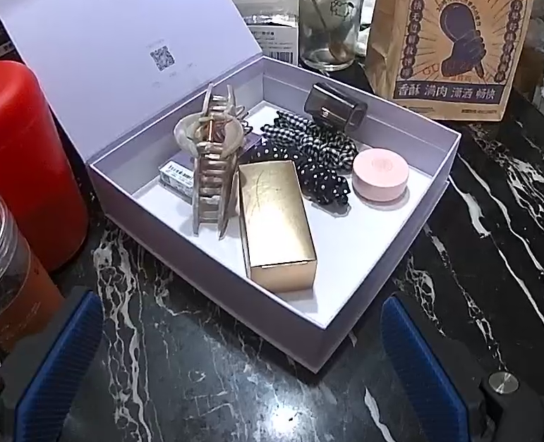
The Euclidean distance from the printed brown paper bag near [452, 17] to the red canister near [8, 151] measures 39.7 cm.
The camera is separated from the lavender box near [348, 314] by 25.9 cm.
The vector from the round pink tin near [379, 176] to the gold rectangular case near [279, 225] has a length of 11.0 cm.
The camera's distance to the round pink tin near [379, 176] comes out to 35.6 cm.
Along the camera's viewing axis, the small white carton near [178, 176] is 36.5 cm out.
